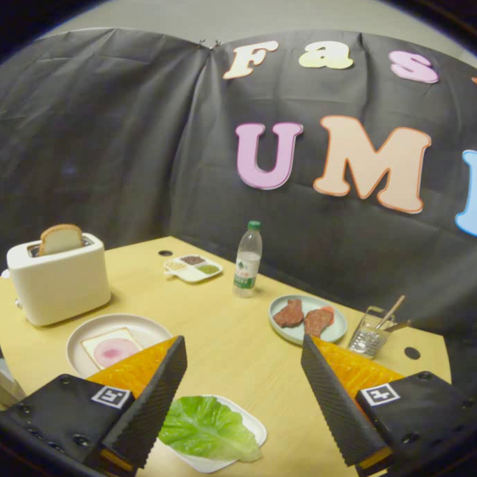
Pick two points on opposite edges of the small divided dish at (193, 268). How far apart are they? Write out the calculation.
Actual size ≈ 18.4 cm
Edge pixels: (165, 268), (222, 268)
Apparent size = 222 − 165 = 57 px
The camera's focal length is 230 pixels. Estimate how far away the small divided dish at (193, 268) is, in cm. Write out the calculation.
Distance = focal length × actual size ÷ apparent size = 230 × 18.4 ÷ 57 = 74.2 cm
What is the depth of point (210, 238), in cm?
101.6
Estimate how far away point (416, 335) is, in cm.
48.3
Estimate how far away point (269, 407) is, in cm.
29.6
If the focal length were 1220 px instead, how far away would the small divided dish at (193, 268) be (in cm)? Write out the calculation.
Distance = focal length × actual size ÷ apparent size = 1220 × 18.4 ÷ 57 = 393.8 cm
